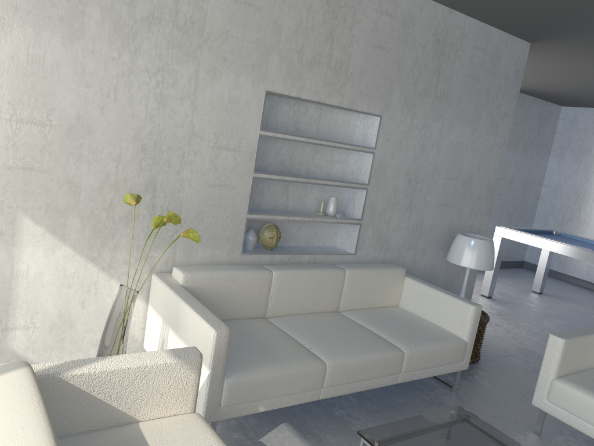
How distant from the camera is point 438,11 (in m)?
3.59

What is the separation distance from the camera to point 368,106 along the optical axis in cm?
343

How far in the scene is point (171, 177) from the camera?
2780 millimetres

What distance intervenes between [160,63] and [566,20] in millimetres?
2707

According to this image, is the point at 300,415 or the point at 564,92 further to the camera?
the point at 564,92

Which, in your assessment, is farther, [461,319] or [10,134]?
[461,319]

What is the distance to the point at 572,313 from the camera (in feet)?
19.0

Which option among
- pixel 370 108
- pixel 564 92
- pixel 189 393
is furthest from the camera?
pixel 564 92

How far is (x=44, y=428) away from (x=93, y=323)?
1537mm

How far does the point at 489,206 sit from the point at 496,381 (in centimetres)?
153

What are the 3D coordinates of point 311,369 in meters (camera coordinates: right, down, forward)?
(0.07, 0.72, 2.53)

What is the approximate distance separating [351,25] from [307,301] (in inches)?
68.6

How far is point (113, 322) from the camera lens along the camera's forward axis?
2.30 m

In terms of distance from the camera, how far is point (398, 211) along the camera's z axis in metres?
3.83

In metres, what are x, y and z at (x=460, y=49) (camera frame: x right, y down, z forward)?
(1.21, -1.28, 3.80)

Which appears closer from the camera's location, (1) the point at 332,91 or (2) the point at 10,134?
(2) the point at 10,134

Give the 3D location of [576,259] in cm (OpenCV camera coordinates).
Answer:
(402, 53, 738)

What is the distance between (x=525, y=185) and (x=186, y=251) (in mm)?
6157

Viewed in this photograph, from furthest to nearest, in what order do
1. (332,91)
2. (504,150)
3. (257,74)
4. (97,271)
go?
1. (504,150)
2. (332,91)
3. (257,74)
4. (97,271)

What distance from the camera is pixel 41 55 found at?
230 centimetres

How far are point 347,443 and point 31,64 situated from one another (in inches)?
91.4

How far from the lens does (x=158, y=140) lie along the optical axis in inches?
106

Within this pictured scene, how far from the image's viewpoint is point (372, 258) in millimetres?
3785
